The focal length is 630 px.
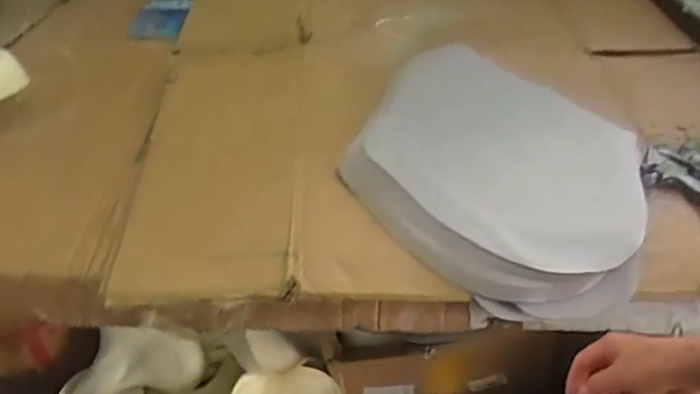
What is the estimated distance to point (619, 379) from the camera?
1.834 feet

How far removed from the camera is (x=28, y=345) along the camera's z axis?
1166 mm

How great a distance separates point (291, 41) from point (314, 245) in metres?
0.489

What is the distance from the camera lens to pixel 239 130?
130.1cm

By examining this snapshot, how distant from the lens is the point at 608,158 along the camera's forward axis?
0.991 meters

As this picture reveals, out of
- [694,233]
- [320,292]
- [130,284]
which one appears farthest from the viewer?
[130,284]

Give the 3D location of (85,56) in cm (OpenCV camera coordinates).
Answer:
(-51.0, -27.1, 121.2)

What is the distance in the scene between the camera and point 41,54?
1.215 meters

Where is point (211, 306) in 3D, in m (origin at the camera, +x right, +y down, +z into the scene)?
(-0.160, 0.126, 0.726)

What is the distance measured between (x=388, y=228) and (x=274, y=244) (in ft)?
1.607

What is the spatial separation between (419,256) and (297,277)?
154 millimetres

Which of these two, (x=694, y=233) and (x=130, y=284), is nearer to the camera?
(x=694, y=233)

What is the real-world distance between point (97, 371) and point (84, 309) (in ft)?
1.600

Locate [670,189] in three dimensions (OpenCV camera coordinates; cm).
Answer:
(45.5, -1.1, 89.2)

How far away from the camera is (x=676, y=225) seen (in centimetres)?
83.1

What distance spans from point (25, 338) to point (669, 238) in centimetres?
109.0

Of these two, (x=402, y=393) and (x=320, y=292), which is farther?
(x=402, y=393)

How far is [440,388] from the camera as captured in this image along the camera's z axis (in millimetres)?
1235

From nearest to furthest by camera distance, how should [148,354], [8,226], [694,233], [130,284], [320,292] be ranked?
[320,292] → [694,233] → [8,226] → [130,284] → [148,354]

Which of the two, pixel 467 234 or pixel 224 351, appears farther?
pixel 224 351

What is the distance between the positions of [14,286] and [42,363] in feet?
1.601

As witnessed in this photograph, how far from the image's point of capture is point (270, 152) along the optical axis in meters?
1.322

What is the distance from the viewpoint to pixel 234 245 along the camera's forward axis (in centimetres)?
121.7
